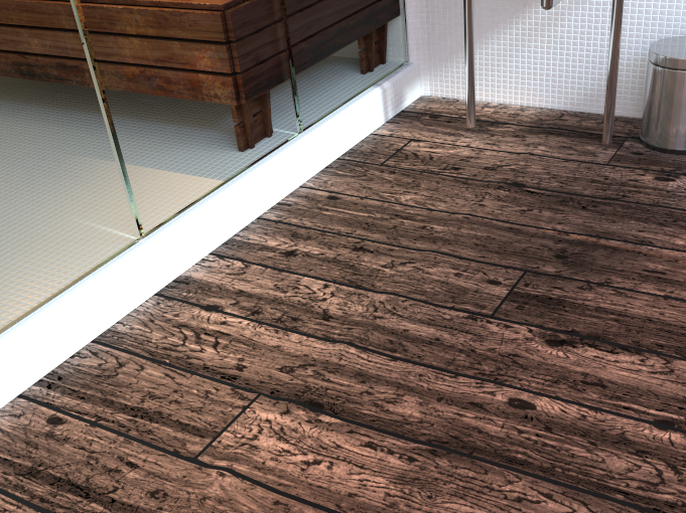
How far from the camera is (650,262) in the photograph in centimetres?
203

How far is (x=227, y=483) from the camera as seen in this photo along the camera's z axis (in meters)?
1.54

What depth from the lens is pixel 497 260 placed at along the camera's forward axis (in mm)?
2098

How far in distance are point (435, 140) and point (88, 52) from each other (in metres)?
1.25

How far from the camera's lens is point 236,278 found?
2.13 meters

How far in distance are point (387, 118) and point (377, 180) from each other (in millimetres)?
460

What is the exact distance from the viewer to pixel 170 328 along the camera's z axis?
1965 mm

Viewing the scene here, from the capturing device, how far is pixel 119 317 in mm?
2007

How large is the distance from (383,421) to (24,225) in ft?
2.61

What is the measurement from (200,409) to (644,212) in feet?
4.00

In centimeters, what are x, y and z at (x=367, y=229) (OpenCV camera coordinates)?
(6, -7, 229)

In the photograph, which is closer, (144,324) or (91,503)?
(91,503)

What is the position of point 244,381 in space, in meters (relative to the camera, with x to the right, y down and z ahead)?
(-0.20, 0.25, 1.78)

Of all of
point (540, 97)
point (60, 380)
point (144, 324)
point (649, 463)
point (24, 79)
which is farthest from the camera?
point (540, 97)

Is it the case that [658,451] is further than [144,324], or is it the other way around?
[144,324]

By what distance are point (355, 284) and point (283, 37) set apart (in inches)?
29.3

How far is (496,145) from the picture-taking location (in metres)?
2.69

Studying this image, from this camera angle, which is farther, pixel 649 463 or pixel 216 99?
pixel 216 99

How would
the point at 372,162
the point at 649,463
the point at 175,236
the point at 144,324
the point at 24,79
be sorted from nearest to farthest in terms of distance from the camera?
the point at 649,463 < the point at 24,79 < the point at 144,324 < the point at 175,236 < the point at 372,162

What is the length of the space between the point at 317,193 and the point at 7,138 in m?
1.00

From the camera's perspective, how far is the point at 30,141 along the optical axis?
1719 millimetres

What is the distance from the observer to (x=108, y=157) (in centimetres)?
191

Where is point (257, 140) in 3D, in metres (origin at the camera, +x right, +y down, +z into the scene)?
(-0.23, -0.31, 2.37)
